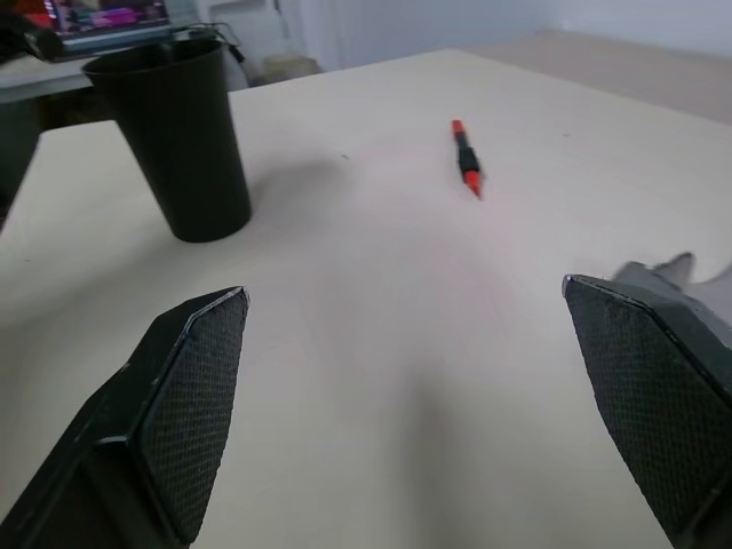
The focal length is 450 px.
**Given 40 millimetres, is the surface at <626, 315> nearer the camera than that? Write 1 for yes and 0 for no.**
0

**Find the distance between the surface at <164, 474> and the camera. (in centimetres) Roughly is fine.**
6 centimetres.

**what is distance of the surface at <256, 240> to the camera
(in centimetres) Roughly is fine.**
31 centimetres.

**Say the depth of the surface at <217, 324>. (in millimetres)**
83 millimetres.

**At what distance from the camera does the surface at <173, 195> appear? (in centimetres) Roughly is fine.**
29 centimetres.

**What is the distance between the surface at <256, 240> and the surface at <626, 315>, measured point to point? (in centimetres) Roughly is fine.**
27 centimetres.

